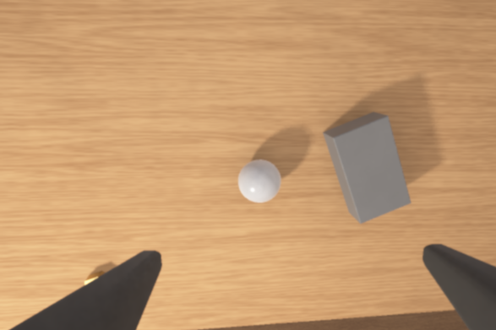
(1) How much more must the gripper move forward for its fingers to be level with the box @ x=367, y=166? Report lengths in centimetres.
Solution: 25.2 centimetres
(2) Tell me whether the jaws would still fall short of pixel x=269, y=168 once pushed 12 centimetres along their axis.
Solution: yep
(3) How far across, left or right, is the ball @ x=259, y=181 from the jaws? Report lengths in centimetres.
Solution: 1.3 centimetres left
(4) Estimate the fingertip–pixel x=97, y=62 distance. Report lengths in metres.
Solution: 0.312 metres
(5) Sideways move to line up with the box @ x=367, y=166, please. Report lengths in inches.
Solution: 3.7 inches right
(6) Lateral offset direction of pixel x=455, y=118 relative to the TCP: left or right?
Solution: right
